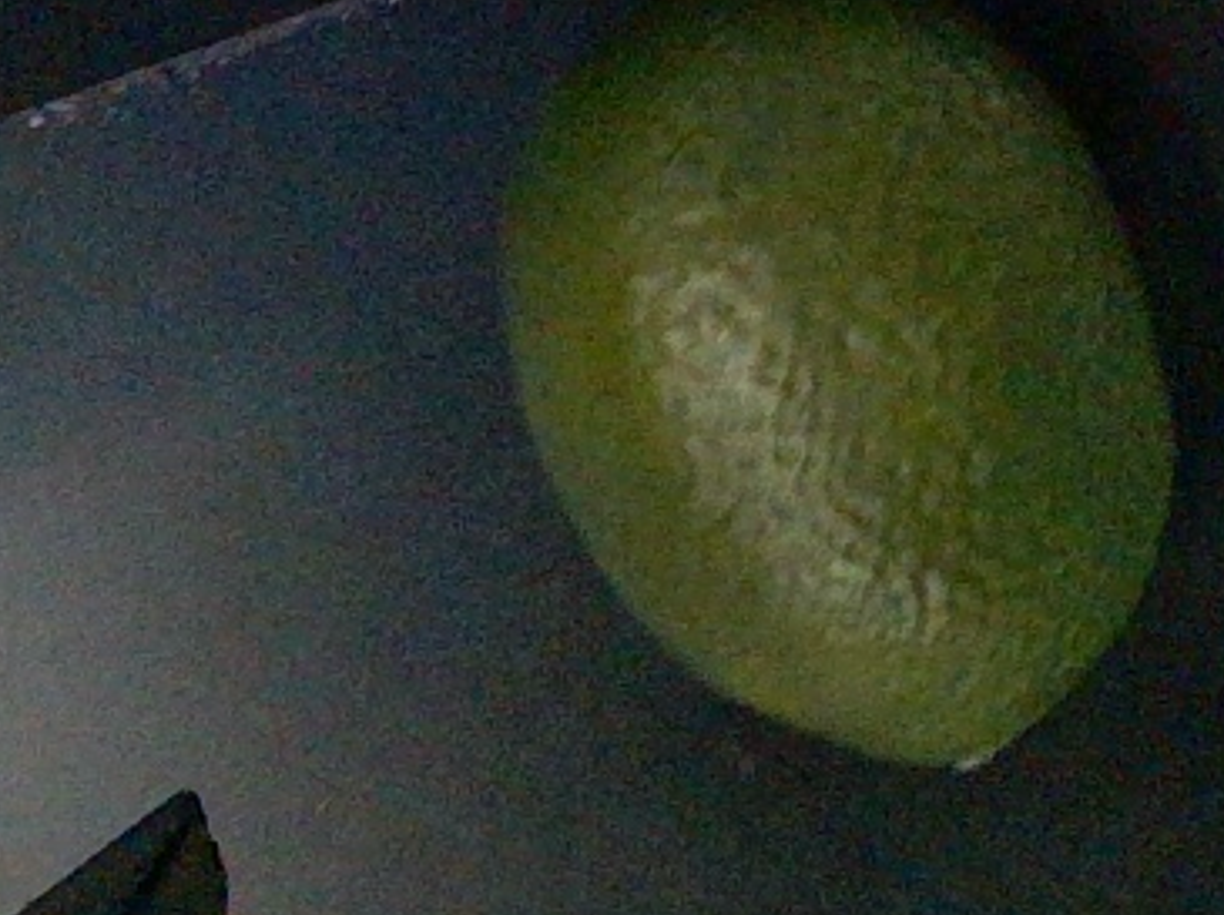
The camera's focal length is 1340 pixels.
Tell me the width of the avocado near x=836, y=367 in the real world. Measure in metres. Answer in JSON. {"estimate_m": 0.078}
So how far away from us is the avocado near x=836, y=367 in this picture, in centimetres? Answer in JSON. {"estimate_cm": 11.4}
